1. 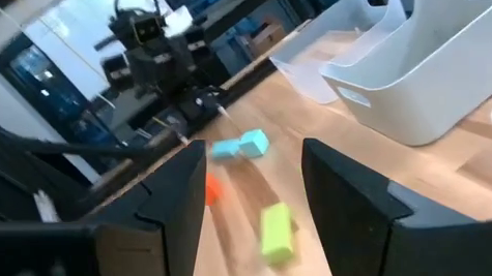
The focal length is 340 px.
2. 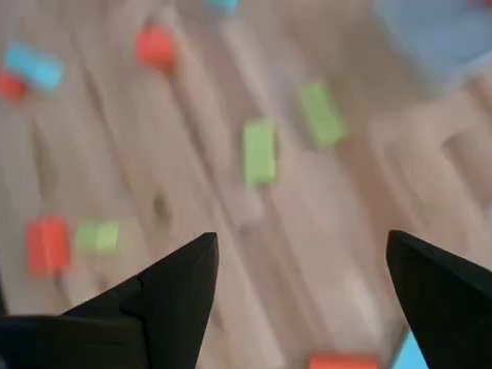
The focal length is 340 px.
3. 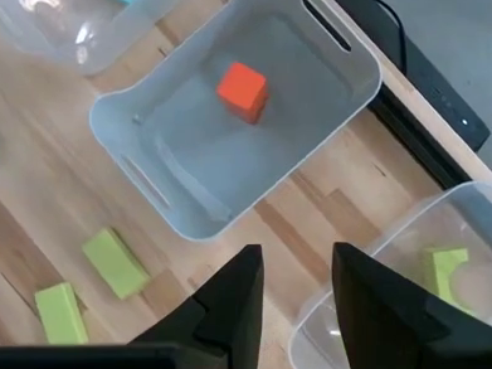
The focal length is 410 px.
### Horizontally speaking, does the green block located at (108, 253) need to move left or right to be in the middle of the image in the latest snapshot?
Right

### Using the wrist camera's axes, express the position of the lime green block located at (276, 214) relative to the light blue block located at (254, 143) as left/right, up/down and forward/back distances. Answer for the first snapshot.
Right 1.3cm, down 5.4cm, back 14.8cm

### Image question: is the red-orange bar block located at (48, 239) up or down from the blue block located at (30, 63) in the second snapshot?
Down

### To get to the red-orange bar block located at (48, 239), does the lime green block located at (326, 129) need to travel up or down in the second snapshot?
Down

